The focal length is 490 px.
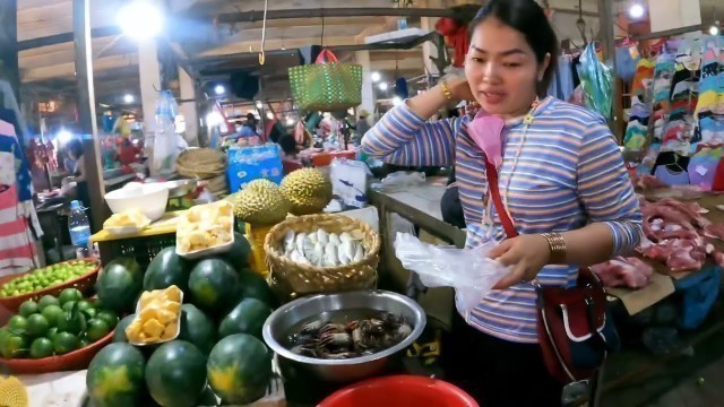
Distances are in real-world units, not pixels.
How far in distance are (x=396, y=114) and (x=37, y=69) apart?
12156 millimetres

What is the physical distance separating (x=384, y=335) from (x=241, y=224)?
2.16m

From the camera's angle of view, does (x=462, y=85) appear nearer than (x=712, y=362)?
Yes

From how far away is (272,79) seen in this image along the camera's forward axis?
15.9 m

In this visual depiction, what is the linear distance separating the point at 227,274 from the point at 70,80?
41.4ft

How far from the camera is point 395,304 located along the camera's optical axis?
2346 mm

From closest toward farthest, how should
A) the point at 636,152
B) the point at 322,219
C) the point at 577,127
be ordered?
the point at 577,127 < the point at 322,219 < the point at 636,152

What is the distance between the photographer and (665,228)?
3635 mm

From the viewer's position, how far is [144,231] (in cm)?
290

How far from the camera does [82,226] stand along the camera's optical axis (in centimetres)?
482

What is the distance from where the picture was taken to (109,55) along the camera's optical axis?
10.3 meters

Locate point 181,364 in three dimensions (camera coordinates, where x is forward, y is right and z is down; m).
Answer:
(2.01, -0.75, 0.67)

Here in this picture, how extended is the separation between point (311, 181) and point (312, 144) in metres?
7.04

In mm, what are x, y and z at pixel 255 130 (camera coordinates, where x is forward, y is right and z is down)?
(10438, -2293, -1565)

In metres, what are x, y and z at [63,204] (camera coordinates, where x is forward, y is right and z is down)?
(7.46, -4.57, 0.01)

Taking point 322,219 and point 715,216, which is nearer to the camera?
point 322,219

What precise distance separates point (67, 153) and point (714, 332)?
12376mm

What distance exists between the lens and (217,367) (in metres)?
2.02

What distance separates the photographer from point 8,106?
4.18 m

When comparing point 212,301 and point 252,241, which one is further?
point 252,241

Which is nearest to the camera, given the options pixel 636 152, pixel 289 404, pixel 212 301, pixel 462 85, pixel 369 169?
pixel 462 85

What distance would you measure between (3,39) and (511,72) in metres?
5.32

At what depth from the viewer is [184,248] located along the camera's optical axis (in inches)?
102
